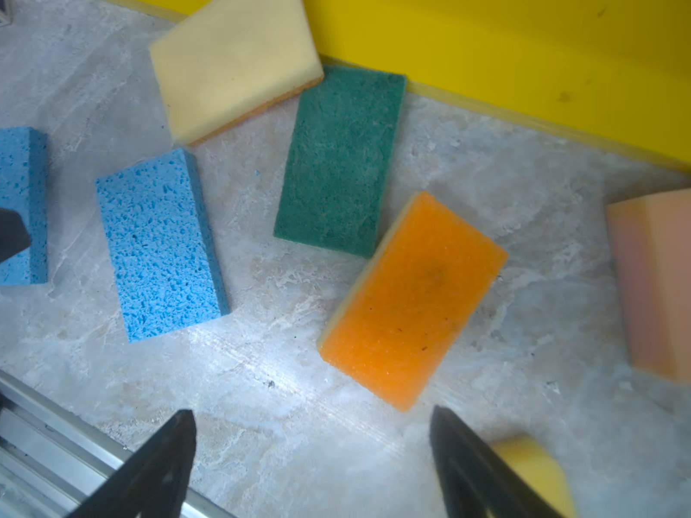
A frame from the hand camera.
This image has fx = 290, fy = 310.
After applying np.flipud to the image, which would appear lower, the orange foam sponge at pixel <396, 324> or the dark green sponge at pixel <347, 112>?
The dark green sponge.
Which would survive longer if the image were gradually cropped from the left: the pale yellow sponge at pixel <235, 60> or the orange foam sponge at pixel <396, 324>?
The orange foam sponge.
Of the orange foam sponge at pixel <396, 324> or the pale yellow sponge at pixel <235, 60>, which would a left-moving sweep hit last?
The pale yellow sponge.
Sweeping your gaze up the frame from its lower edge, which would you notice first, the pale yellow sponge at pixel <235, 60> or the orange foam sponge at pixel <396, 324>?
The orange foam sponge.
